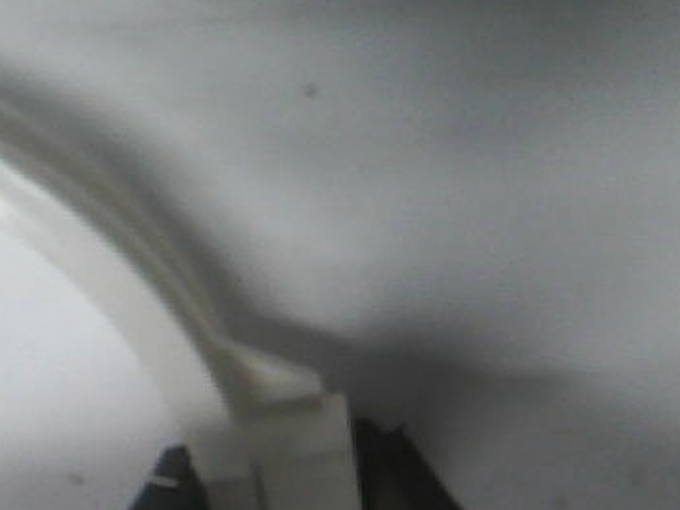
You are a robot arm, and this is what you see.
**how far away is pixel (x=560, y=27) from the camera in this shot**
roughly 4.6 in

**camera to pixel (x=640, y=4) distance pls**
roughly 4.5 in

**What depth does the camera see pixel (x=556, y=250) at?**
roughly 4.8 in

**What's the range from the camera to pixel (x=569, y=217)?**
roughly 4.8 in

**Tell me the distance between pixel (x=592, y=461) and pixel (x=560, y=27).**
roughly 2.2 in

